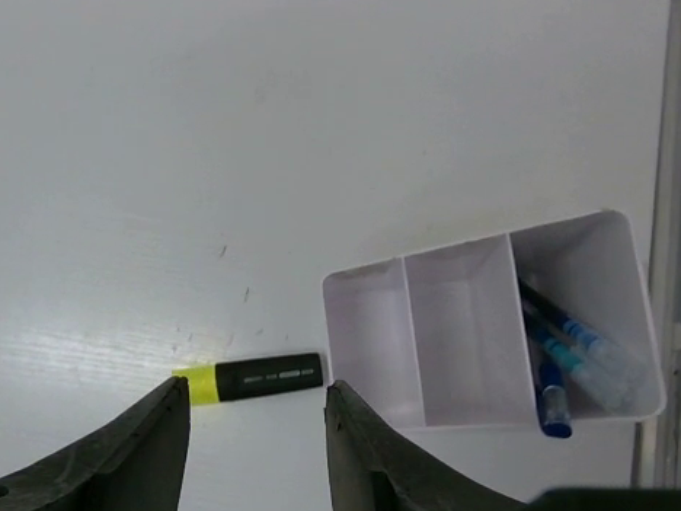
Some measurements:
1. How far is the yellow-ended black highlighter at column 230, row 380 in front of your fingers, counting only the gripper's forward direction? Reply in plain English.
About 138 millimeters along the axis.
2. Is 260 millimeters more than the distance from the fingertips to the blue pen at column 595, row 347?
yes
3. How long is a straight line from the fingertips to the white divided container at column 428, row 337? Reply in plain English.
Estimated at 260 millimeters.
